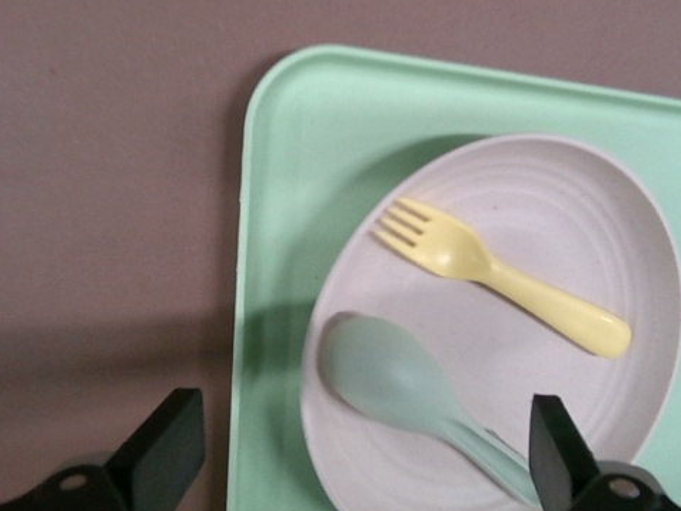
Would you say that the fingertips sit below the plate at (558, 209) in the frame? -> yes
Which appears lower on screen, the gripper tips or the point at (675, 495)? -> the point at (675, 495)
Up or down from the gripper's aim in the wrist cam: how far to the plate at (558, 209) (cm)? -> up by 5.6
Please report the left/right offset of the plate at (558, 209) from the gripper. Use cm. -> right by 8.2
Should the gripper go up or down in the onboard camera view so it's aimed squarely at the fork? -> up
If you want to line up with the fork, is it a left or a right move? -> right
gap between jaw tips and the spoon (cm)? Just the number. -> 6.1
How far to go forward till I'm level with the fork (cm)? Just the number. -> 7.4
